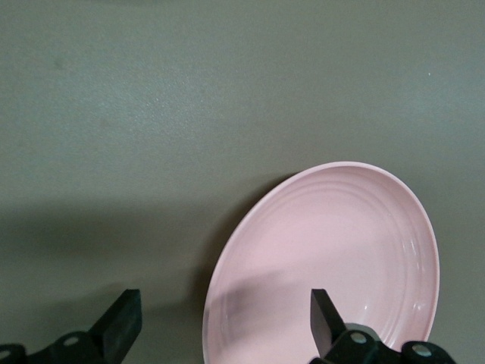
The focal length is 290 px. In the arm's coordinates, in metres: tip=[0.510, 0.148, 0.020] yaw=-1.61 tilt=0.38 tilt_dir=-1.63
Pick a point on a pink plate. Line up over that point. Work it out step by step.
Pink plate: at (333, 250)
Spot straight below the gripper: (220, 287)
Offset right in the picture ≈ 0.096 m
Offset up in the picture ≈ 0.005 m
Picture right, in the arm's axes = (cos(yaw), sin(yaw)) = (cos(-1.61), sin(-1.61)) = (-0.039, -0.999)
Picture up, in the arm's axes = (-sin(yaw), cos(yaw)) = (0.999, -0.039)
Move = offset right × picture right + offset up × picture up = 0.096 × (-0.039, -0.999) + 0.005 × (0.999, -0.039) = (0.001, -0.096) m
Goal = tip + move = (0.510, 0.148) + (0.001, -0.096) = (0.511, 0.052) m
Length of the move = √(0.001² + (-0.096)²) = 0.096 m
Lined up before moving (within 0.02 m)? 0.096 ≥ 0.02, so no
